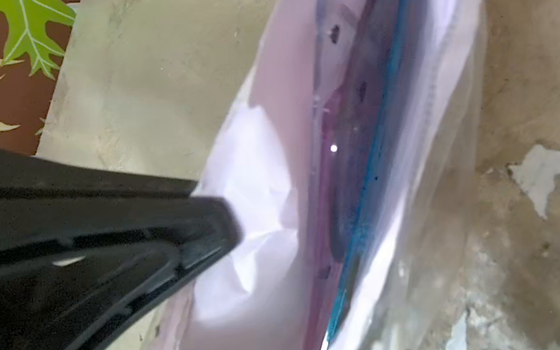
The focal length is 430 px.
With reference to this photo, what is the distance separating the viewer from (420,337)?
0.13m

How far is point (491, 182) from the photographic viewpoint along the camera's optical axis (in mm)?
117

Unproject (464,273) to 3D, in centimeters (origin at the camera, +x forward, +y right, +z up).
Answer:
(12.2, 5.5, -2.8)

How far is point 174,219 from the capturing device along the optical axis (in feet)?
0.36

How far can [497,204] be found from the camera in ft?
0.38

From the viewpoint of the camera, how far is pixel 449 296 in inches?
4.92

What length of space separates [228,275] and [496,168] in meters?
0.08

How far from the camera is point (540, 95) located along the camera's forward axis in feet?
0.35

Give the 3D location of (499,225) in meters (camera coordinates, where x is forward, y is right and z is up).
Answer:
(0.113, 0.063, -0.014)

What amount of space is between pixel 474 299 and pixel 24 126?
0.61 meters

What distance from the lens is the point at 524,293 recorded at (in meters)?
0.11

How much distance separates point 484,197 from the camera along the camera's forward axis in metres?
0.12

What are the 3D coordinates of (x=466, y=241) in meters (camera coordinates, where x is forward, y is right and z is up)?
(0.122, 0.056, -0.019)

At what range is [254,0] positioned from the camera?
0.774ft
